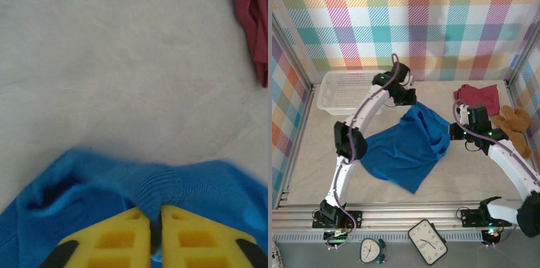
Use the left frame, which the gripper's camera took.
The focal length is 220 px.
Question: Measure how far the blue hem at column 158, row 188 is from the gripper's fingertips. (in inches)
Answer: 0.5 in.

